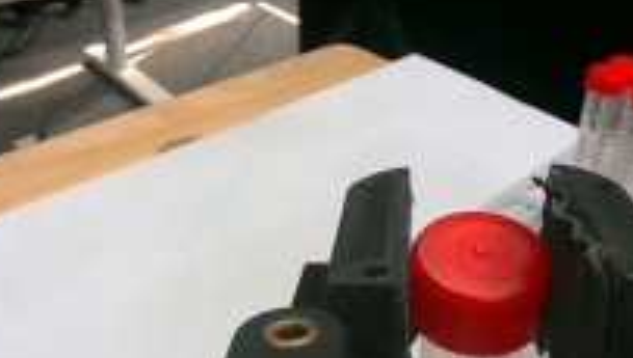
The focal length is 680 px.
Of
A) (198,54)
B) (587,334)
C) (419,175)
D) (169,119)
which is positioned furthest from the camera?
(198,54)

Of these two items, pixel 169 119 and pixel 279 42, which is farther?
pixel 279 42

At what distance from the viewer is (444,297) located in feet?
0.26

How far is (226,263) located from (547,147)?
10.93 inches

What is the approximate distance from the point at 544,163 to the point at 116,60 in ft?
5.19

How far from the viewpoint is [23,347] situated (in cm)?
35.8

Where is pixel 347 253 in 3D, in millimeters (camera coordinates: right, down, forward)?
(4, 8, 73)

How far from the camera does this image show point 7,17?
217.9 centimetres

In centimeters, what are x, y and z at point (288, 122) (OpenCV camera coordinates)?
(-2.0, -4.4, 54.9)

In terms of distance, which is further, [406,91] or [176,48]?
[176,48]

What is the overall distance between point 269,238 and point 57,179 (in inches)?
6.98

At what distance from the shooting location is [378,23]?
1592 mm

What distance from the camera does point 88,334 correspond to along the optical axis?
0.36m

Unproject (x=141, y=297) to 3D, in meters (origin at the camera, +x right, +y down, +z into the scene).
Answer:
(-0.094, 0.066, 0.387)

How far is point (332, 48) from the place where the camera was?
715 millimetres

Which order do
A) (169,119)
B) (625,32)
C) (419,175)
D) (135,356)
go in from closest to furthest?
(135,356) → (419,175) → (169,119) → (625,32)

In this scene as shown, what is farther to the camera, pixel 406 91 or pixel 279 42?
pixel 279 42

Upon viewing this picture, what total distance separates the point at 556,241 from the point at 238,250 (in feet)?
1.15

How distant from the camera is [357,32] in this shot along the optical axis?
1629 millimetres

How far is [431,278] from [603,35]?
1153 millimetres

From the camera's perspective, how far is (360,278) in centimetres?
6.7

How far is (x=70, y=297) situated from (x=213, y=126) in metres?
0.23

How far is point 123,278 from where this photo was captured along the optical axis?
39.9 cm
